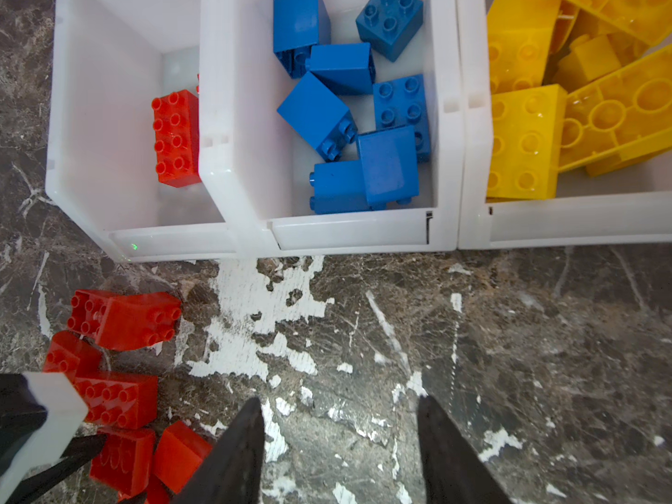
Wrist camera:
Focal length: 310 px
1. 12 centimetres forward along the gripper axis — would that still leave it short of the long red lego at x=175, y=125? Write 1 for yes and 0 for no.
1
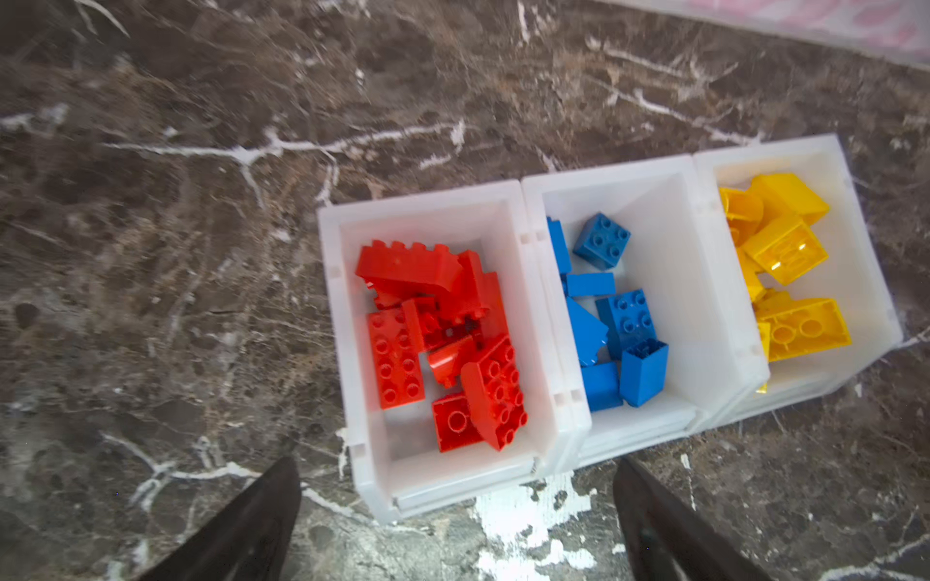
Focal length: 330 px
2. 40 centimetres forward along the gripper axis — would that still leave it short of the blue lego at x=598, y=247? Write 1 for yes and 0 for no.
0
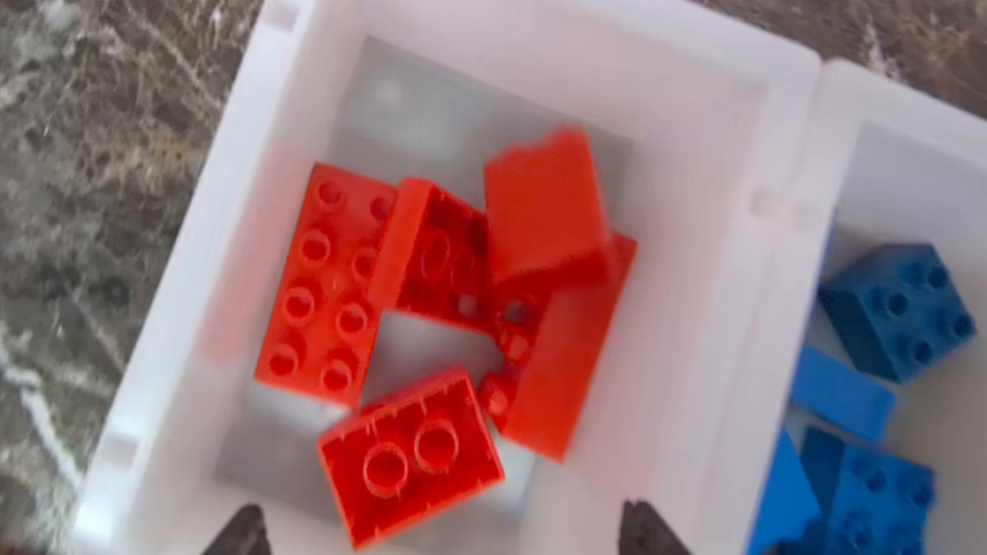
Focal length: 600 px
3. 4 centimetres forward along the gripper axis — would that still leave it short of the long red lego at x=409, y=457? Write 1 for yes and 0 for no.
1
